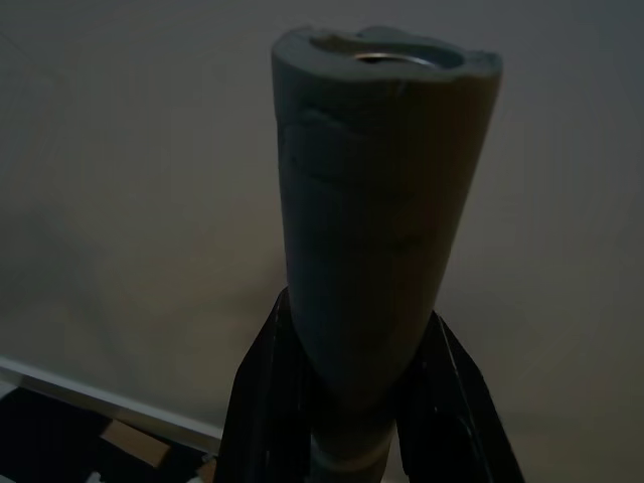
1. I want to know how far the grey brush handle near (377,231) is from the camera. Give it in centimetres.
5.3 cm.
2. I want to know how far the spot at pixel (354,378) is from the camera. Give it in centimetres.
6.8 cm.
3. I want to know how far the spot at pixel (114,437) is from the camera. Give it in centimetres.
50.8 cm.
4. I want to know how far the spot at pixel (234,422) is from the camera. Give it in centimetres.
6.0 cm.
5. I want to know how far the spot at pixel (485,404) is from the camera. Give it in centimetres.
6.5 cm.
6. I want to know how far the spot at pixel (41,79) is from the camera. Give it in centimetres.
29.7 cm.
